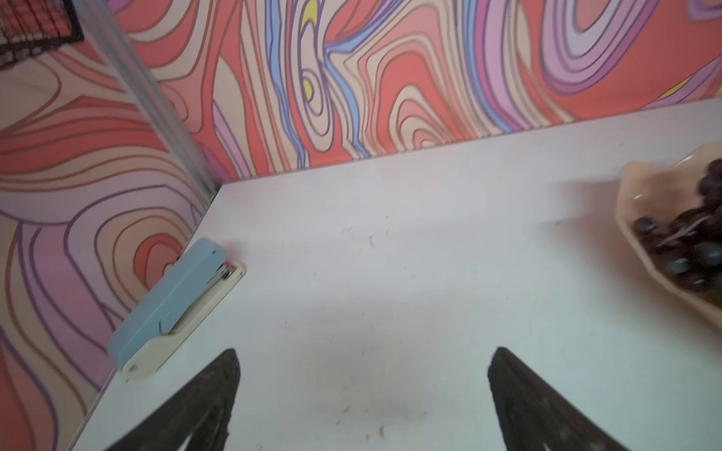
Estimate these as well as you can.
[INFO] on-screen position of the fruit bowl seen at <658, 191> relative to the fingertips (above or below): above
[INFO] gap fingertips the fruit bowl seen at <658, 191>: 15.7 inches
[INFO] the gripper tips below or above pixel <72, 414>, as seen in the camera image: above
